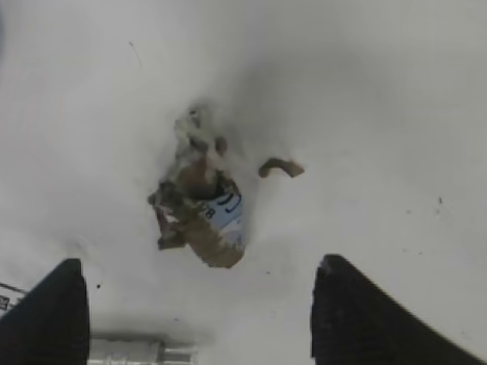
Prompt: To move the view from the scrap at [202, 207] over to the grey pen at [128, 359], should the frame pan right or left?
Response: left

Prompt: If y coordinates were measured upward from the bottom edge of the photo, which of the scrap at [202, 207] or the grey pen at [128, 359] would have the smaller y?
Response: the grey pen

Prompt: From the camera's view, which way should the scrap at [202, 207] be slid if it is meant to get closer to the grey pen at [128, 359] sideways: right or left?
Response: left

Prompt: If the image were displayed upside down on a monitor, which of the grey pen at [128, 359] or the scrap at [202, 207] would a viewer see further up the screen?
Response: the grey pen

